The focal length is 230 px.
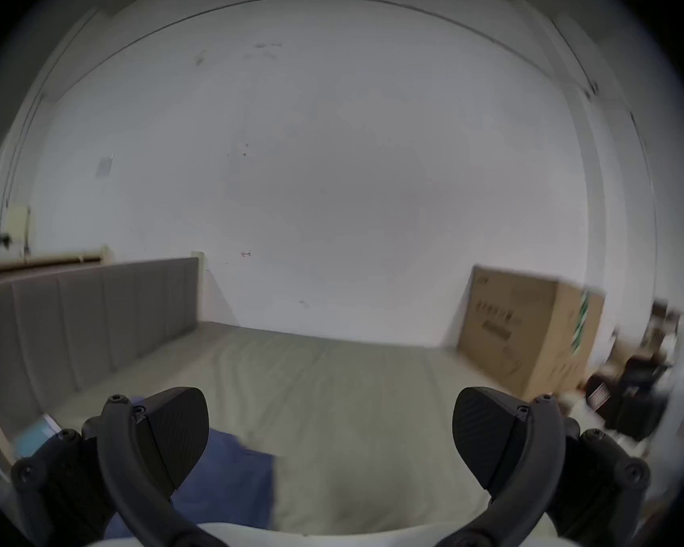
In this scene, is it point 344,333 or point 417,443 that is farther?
point 344,333

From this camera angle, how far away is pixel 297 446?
0.42 m

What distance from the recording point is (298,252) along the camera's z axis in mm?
1136

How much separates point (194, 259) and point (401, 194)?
111.7cm

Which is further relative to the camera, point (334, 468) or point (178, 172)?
point (178, 172)

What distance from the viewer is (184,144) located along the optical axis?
1028 millimetres

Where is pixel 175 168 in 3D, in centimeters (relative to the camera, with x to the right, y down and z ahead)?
(-99.3, -65.2, 104.0)

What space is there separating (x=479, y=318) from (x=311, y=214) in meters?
1.05

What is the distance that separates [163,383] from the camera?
0.49 meters

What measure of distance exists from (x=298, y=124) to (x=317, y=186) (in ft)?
1.29

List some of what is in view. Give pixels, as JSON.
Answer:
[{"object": "blue shirt", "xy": [229, 479]}]

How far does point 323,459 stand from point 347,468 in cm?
5.8

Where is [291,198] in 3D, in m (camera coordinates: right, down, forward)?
(-0.253, -0.384, 1.108)

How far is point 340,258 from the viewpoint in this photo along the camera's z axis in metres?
1.15

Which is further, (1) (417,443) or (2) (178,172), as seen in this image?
(2) (178,172)

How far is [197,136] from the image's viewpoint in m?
1.03

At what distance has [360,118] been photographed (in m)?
1.07

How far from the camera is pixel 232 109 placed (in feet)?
3.37
